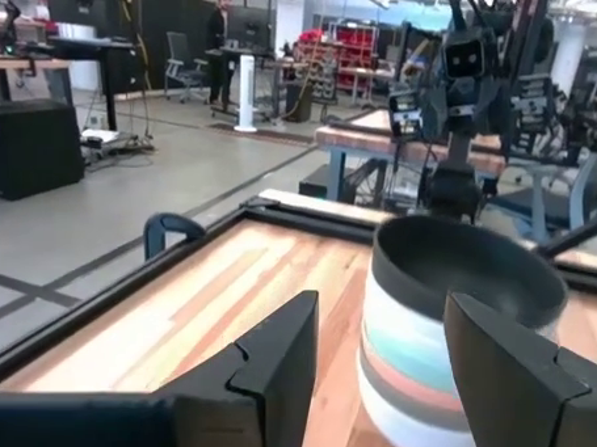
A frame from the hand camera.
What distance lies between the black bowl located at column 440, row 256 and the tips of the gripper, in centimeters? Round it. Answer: 28 cm.
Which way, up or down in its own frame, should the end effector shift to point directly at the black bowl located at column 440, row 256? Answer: Down.
